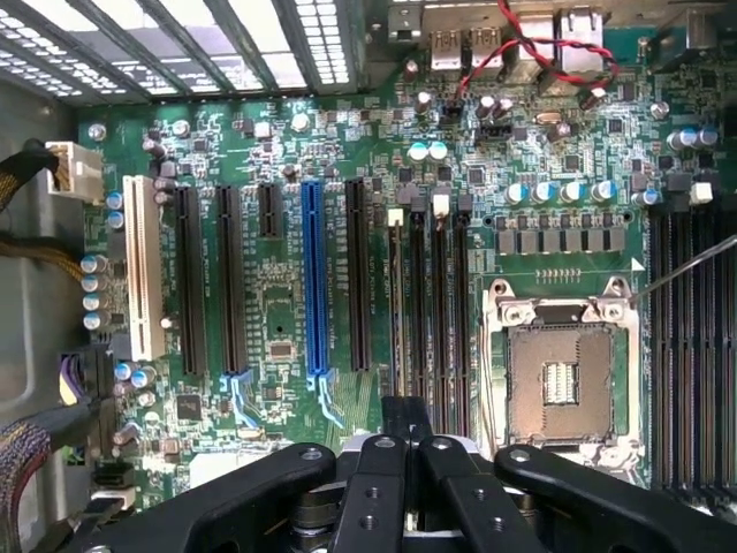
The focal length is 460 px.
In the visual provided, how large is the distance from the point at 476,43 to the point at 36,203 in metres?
0.21

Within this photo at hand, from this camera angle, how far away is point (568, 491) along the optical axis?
0.09 meters

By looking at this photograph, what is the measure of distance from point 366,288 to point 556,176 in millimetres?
105

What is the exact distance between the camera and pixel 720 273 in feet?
0.69

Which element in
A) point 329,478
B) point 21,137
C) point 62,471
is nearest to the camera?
point 329,478

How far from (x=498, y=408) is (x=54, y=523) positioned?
0.726 feet

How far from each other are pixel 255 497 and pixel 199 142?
0.18m

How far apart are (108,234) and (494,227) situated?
18.7 cm

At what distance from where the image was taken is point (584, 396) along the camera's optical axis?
217 millimetres

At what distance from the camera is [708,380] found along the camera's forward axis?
0.702ft

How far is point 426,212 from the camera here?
0.21 m

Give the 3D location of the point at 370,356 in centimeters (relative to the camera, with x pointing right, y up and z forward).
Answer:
(0.1, -3.6, 21.8)

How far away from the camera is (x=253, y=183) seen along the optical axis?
220 millimetres

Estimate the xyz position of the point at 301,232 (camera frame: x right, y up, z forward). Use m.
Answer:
(-0.032, 0.024, 0.220)

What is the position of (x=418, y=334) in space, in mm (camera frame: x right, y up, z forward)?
(24, -25, 217)

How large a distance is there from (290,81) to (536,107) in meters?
0.12

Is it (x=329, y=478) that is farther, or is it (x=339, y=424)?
(x=339, y=424)

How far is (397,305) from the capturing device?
0.713 feet

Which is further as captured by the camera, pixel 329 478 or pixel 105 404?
pixel 105 404

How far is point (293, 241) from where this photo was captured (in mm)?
221

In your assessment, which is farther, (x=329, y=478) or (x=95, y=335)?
(x=95, y=335)

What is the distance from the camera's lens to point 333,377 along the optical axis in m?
0.22

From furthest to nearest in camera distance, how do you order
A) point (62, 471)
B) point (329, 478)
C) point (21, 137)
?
point (62, 471) → point (21, 137) → point (329, 478)
